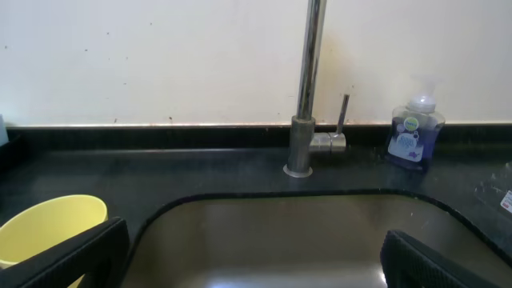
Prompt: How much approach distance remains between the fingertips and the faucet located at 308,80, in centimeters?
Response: Still 29.2 centimeters.

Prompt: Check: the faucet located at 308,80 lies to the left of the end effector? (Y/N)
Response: N

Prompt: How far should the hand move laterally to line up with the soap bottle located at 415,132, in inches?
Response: Around 9.2 inches right.

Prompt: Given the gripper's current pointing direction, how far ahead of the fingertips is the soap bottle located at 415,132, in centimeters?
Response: The soap bottle located at 415,132 is 30.7 centimeters ahead.

